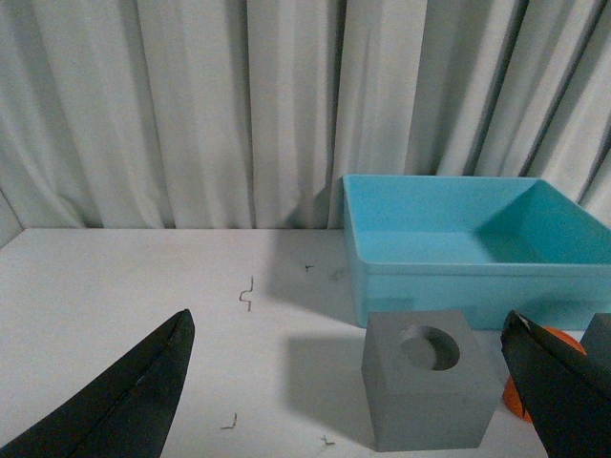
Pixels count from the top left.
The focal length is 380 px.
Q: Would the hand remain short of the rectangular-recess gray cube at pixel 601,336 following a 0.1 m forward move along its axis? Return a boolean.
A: true
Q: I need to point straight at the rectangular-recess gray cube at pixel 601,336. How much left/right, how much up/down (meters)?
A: Move the gripper 0.276 m right and 0.196 m down.
